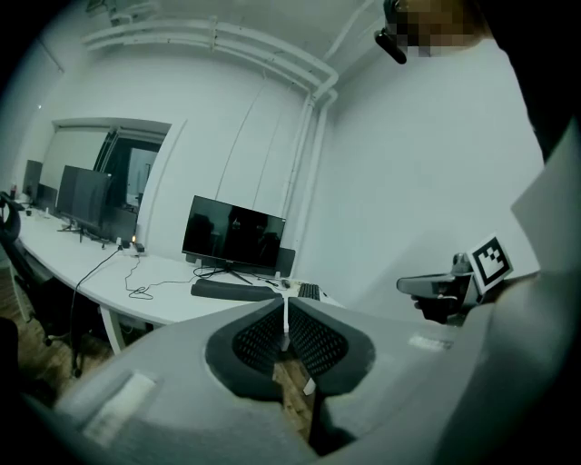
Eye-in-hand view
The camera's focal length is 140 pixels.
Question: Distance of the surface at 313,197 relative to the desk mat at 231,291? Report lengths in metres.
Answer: 1.104

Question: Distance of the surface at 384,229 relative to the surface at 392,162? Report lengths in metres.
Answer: 0.499

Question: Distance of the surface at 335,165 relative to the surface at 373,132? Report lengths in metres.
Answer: 0.501

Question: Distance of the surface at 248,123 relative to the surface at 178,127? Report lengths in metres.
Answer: 0.620

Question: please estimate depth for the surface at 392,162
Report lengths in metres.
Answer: 0.784

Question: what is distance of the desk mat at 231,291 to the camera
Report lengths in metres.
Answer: 0.606

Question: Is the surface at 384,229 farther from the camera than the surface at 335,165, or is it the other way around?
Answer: surface at 335,165

